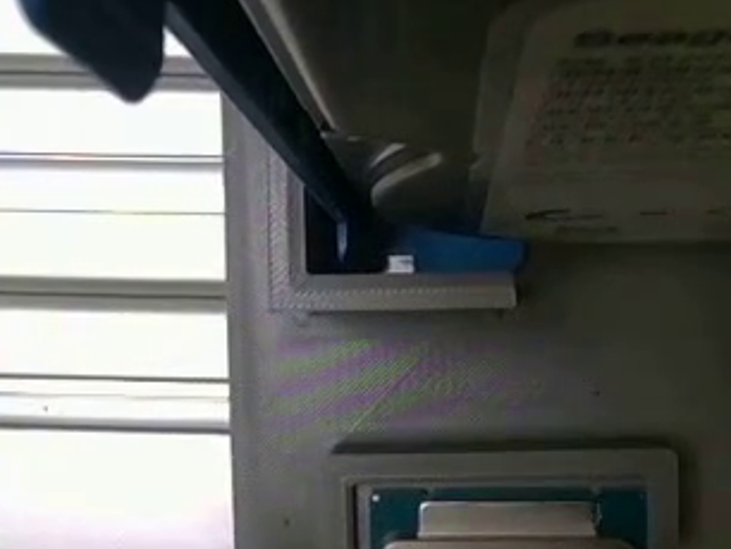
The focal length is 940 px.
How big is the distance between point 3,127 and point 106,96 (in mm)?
20

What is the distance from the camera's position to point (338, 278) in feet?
0.415

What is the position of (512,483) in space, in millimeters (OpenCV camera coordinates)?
(24, 34, 151)

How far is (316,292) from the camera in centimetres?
12.6

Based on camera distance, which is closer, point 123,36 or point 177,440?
point 123,36

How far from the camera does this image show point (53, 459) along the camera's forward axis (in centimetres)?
17.6

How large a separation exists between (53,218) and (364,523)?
0.080 metres

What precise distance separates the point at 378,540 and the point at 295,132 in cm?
9.1

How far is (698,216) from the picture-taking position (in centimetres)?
12.4

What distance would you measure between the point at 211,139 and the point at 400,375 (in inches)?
2.16

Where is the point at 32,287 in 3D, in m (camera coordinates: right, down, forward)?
(-0.061, 0.003, 0.178)

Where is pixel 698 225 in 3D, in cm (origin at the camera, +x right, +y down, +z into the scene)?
(4.8, -0.7, 13.2)

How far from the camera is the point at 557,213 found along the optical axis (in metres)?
0.120

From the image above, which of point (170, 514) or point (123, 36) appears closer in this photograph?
point (123, 36)

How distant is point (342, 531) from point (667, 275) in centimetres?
7.0

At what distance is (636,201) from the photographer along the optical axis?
0.366 ft

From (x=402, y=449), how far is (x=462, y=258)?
0.115ft

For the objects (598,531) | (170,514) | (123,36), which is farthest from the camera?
(170,514)

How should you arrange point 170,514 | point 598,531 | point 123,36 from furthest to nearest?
point 170,514
point 598,531
point 123,36

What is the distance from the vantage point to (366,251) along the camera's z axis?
0.145m

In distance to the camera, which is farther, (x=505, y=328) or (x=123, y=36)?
(x=505, y=328)

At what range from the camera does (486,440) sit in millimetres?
160

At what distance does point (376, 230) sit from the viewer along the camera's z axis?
147 mm
